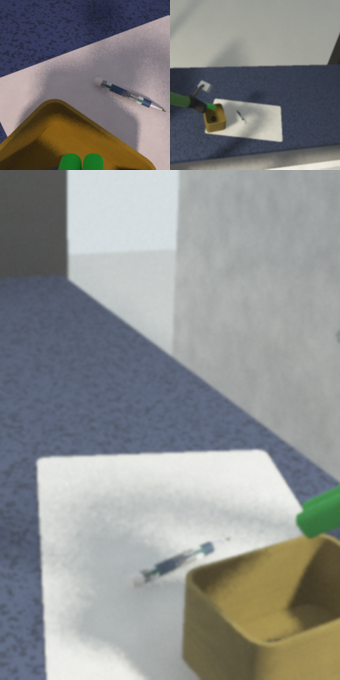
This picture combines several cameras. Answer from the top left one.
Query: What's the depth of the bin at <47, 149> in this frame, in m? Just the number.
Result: 0.259
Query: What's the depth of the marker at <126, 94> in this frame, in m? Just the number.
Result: 0.310
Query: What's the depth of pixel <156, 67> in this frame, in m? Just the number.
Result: 0.363
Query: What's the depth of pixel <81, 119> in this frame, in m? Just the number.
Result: 0.217
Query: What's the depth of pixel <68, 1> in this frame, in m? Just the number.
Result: 0.441
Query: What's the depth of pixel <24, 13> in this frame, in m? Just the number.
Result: 0.400
